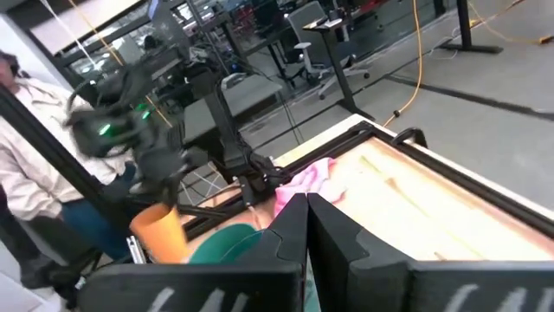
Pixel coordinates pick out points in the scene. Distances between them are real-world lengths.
The straight-line distance between the spot at (202, 217) and the spot at (485, 288) is 0.87 metres.
The distance from the camera to the spot at (306, 90) is 3.82 metres.
The spot at (347, 57) appears at a camera distance of 3.51 metres.
Relative to the camera, the spot at (460, 74) sits at a depth of 2.67 metres.
In camera coordinates, the spot at (485, 288) has a depth of 0.04 metres.
Looking through the camera, the spot at (202, 217) is about 0.84 metres away.
Along the camera's viewing axis, the spot at (509, 34) is 2.87 metres out.
Measured from the camera, the spot at (350, 107) is 3.04 metres away.
